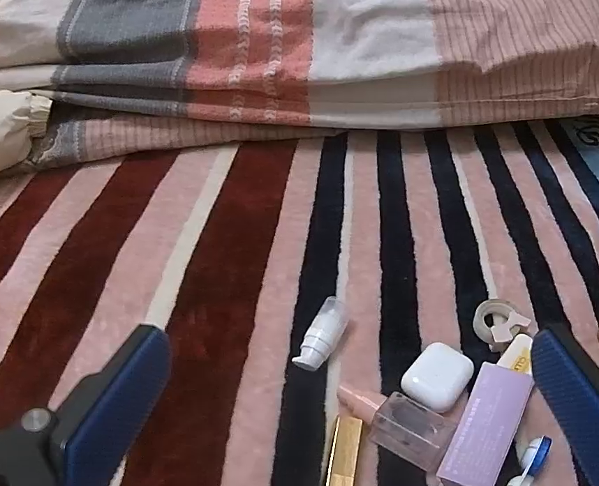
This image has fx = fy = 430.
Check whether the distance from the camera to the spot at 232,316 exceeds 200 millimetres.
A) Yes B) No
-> A)
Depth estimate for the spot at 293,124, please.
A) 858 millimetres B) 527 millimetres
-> B)
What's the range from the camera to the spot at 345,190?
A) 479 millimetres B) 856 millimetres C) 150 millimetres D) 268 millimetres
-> A)
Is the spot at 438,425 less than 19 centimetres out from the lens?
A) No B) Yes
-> A)
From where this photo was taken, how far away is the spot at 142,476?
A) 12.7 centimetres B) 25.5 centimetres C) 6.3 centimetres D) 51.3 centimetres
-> B)
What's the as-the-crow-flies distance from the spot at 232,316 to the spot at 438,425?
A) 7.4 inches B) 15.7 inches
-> A)
